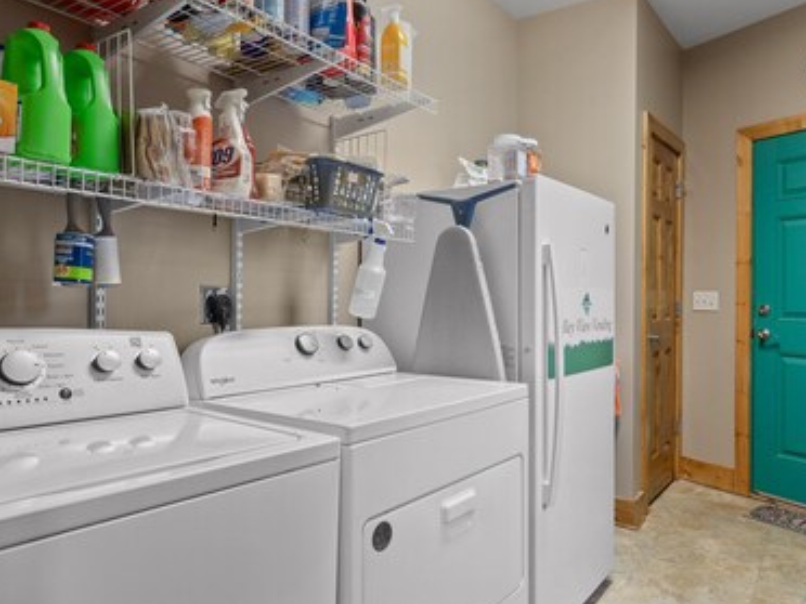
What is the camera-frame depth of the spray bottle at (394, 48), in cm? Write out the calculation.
Opposite edges: (397, 7), (395, 85)
Actual size parallel to the image plane ≈ 24.9 cm
Size in the image = sqrt((397 - 395)^2 + (85 - 7)^2) = 78 px
Focal length ≈ 600 px
Distance = focal length * actual size / size in the image = 600 * 24.9 / 78 = 191.5 cm
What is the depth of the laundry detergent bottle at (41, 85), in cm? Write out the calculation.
Opposite edges: (30, 24), (53, 164)
Actual size parallel to the image plane ≈ 27.3 cm
Size in the image = sqrt((53 - 30)^2 + (164 - 24)^2) = 142 px
Distance = focal length * actual size / size in the image = 600 * 27.3 / 142 = 115.4 cm
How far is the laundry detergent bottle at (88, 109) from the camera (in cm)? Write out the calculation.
Opposite edges: (86, 46), (99, 171)
Actual size parallel to the image plane ≈ 26.5 cm
Size in the image = sqrt((99 - 86)^2 + (171 - 46)^2) = 126 px
Distance = focal length * actual size / size in the image = 600 * 26.5 / 126 = 126.2 cm
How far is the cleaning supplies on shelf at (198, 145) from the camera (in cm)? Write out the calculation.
Opposite edges: (200, 87), (201, 190)
Actual size parallel to the image plane ≈ 24.2 cm
Size in the image = sqrt((201 - 200)^2 + (190 - 87)^2) = 103 px
Distance = focal length * actual size / size in the image = 600 * 24.2 / 103 = 141.0 cm
